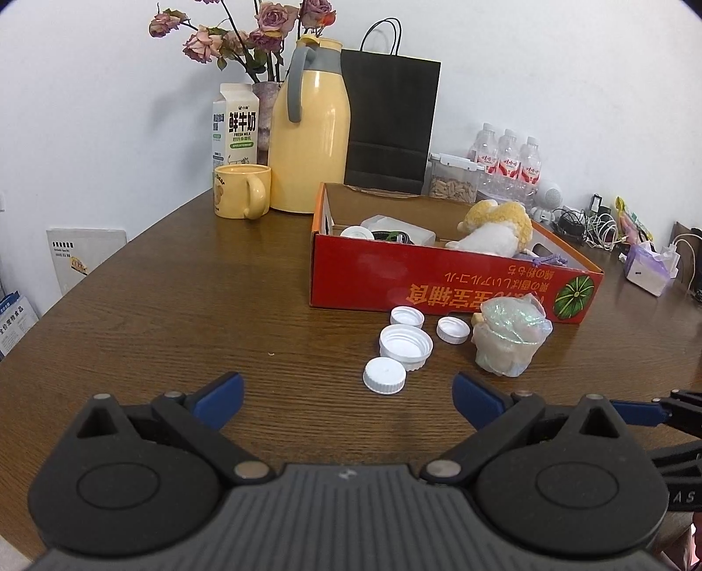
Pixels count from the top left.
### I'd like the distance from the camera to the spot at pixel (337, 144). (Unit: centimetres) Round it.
51 cm from the camera.

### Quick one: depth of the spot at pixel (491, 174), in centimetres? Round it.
Around 69 cm.

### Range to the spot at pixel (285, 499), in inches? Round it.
2 in.

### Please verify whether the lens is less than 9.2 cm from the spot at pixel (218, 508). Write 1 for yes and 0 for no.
1

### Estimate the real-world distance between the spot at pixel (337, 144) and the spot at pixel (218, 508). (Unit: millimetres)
It comes to 552 mm.

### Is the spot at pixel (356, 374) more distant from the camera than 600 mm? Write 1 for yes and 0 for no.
0

